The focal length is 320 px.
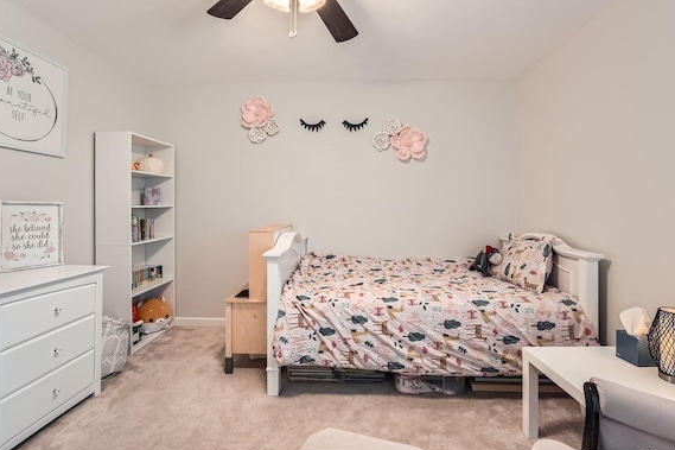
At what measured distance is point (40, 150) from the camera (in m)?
2.00

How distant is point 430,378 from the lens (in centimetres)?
199

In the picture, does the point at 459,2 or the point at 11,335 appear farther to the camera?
the point at 459,2

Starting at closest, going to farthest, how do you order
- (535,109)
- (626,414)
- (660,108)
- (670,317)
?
(626,414), (670,317), (660,108), (535,109)

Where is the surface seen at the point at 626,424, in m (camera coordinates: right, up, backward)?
(0.84, -0.57, -0.95)

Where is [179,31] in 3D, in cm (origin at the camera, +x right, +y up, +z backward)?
(-109, 133, -212)

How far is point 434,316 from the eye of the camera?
187cm

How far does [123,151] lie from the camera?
243cm

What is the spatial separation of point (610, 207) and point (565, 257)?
1.28ft

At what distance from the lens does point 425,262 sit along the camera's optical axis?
2.92m

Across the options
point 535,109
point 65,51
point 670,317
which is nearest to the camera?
point 670,317

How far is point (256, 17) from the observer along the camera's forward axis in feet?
6.45

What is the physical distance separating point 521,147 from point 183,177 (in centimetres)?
324

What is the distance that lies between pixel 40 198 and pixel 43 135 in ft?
1.33

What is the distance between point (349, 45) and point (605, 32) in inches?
63.0

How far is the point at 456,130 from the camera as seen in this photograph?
9.91 feet

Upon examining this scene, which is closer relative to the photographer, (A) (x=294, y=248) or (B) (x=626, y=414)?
(B) (x=626, y=414)

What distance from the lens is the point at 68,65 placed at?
7.16 ft

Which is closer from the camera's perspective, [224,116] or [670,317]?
[670,317]

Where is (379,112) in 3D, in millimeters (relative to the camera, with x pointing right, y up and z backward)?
(398, 1090, -3024)

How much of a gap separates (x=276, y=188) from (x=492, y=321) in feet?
7.04

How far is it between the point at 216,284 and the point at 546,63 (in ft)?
11.4

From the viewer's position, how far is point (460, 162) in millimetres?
3035
